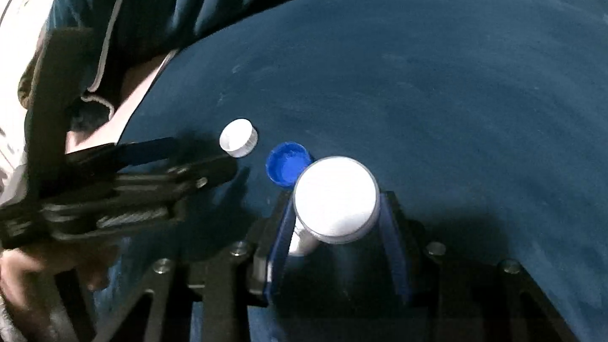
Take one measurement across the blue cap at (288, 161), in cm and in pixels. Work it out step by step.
Actual span: about 3.2 cm
Opposite edges: (272, 182), (301, 145)
Span in the image = sqrt((301 - 272)^2 + (182 - 145)^2) = 47 px
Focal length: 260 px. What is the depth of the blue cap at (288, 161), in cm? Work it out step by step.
Depth = focal length * actual span / span in the image = 260 * 3.2 / 47 = 17.7 cm
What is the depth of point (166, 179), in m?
0.109
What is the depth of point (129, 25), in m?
0.298
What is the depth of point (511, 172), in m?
0.126
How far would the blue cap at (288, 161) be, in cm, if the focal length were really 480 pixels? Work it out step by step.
Depth = focal length * actual span / span in the image = 480 * 3.2 / 47 = 32.7 cm
